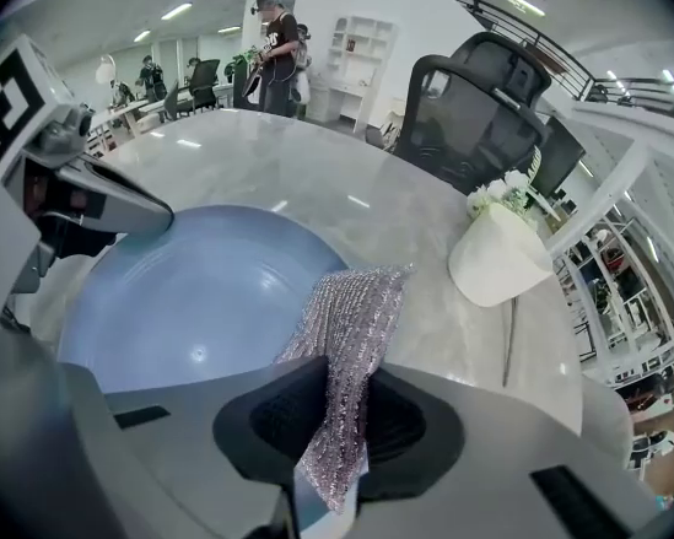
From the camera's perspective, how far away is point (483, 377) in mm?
142

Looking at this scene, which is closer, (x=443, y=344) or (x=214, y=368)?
(x=214, y=368)

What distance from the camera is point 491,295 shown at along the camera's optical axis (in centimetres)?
16.7

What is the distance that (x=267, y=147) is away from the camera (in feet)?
1.03

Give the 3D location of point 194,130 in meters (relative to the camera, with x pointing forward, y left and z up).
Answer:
(0.343, 0.364, 0.352)

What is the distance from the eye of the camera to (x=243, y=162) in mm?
271

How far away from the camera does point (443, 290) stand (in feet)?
0.63

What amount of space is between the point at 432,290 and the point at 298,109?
13.057 ft

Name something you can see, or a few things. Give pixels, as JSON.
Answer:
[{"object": "black office chair", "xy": [475, 108]}, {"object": "silvery mesh scrubber", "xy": [348, 328]}]

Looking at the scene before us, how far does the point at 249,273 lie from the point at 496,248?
227 mm

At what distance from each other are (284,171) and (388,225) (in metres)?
0.18

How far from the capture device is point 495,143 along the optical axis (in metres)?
0.43

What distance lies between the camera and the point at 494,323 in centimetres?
18.0

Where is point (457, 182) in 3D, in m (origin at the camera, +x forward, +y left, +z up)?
(0.630, -0.482, 0.353)

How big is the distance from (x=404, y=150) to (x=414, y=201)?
47.0cm

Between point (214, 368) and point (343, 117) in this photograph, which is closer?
point (214, 368)

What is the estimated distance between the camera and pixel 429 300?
0.597ft
